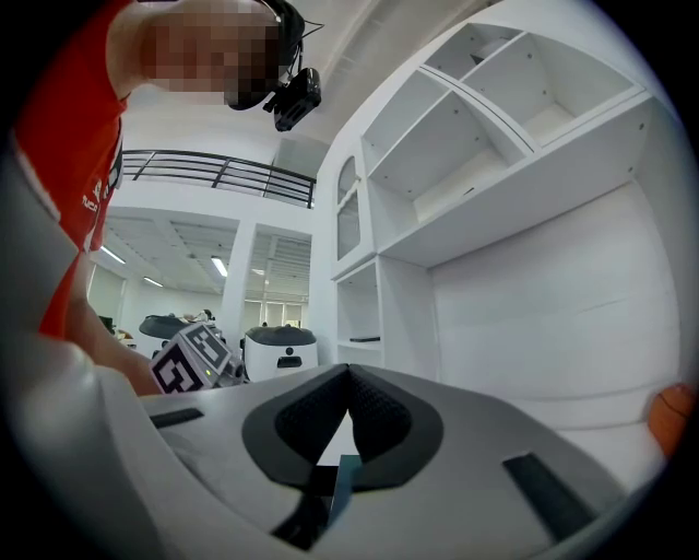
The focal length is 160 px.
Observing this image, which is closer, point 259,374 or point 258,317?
point 259,374

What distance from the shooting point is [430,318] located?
18.43 inches

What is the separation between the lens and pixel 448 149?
38.4 centimetres

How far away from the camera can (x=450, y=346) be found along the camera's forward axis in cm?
42.2

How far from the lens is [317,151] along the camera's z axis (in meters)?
3.084

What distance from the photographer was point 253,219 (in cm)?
175.6

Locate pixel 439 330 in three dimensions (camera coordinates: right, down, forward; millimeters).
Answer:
(274, 158, 462)

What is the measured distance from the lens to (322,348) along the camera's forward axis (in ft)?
4.322

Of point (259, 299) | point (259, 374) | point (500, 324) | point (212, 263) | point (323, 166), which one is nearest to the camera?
point (500, 324)

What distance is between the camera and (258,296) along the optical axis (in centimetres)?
514.6

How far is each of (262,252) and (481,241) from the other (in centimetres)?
291.9

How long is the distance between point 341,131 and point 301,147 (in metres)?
1.773

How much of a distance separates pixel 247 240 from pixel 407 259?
1.849 meters

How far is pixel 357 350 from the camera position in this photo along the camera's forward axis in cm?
60.0

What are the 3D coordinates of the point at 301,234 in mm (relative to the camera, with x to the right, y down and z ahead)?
(-632, -583, 2043)

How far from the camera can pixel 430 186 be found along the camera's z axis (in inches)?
20.98

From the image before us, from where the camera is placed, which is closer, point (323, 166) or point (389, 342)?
point (389, 342)

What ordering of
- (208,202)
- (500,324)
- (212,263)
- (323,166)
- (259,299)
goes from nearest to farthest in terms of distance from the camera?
(500,324)
(208,202)
(323,166)
(212,263)
(259,299)

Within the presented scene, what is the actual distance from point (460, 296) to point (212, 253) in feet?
12.155

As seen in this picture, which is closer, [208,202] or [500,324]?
[500,324]

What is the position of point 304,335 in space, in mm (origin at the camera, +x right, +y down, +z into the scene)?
(-329, 391, 1103)

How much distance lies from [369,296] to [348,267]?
205 mm

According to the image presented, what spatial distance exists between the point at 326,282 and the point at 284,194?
5.853 feet
